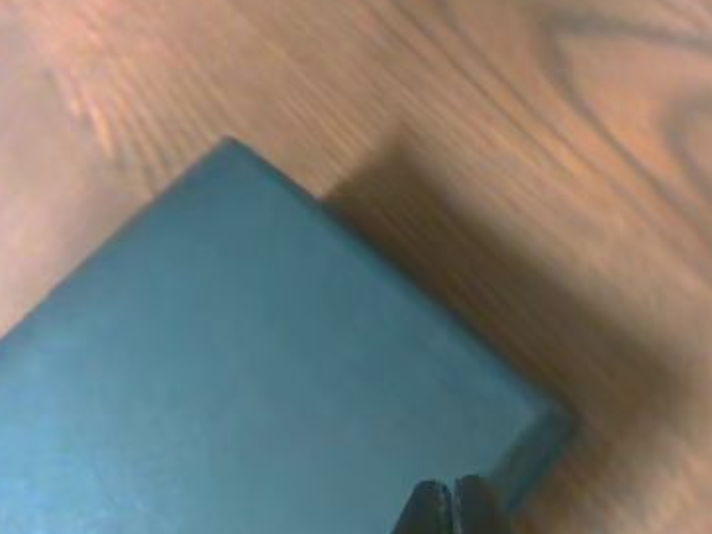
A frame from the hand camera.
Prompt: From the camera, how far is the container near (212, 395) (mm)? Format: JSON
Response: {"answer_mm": 275}

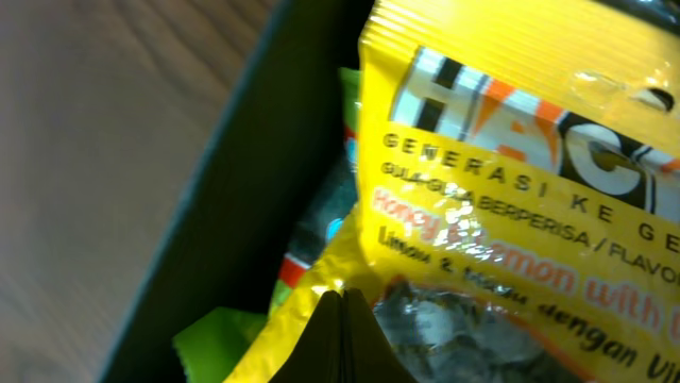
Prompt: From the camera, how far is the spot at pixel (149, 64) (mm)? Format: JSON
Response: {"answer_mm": 173}

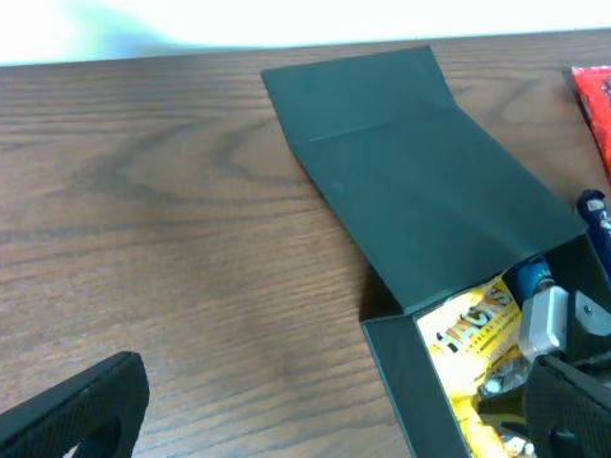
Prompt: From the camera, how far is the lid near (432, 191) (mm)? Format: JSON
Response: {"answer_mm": 347}

